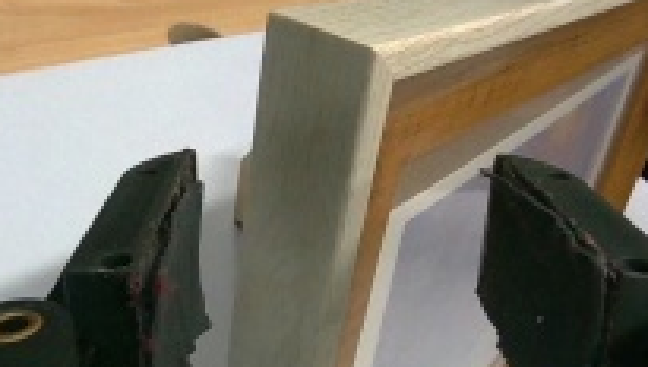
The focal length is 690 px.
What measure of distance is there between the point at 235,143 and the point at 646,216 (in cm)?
32.4

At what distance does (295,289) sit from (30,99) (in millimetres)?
287

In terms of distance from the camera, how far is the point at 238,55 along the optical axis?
1.469ft

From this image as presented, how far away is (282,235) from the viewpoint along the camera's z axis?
9.3 cm

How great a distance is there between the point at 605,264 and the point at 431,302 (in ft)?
0.29

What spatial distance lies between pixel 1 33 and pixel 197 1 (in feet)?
0.53

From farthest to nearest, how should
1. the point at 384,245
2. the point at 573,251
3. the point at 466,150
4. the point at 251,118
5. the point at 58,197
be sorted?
1. the point at 251,118
2. the point at 58,197
3. the point at 466,150
4. the point at 384,245
5. the point at 573,251

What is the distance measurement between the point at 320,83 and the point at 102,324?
38mm

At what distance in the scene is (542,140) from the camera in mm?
185

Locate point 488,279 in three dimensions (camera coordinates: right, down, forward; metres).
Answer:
(0.024, 0.014, 0.104)

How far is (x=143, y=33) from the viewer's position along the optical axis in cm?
45.5

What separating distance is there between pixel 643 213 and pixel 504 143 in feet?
1.36

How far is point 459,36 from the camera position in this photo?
0.311 feet

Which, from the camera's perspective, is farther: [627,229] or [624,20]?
[624,20]

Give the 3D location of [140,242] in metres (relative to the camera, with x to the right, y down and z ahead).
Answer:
(-0.021, 0.007, 0.076)

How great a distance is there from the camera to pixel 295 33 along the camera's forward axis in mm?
85

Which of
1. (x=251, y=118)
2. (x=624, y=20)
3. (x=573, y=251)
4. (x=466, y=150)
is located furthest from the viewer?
(x=251, y=118)

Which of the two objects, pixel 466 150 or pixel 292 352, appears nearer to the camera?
pixel 292 352

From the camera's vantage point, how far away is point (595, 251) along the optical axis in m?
0.08

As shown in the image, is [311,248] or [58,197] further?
[58,197]

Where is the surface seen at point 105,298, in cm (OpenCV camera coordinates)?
(-2.3, 1.2, 7.0)

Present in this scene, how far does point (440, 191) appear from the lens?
0.435 ft

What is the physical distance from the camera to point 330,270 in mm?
89
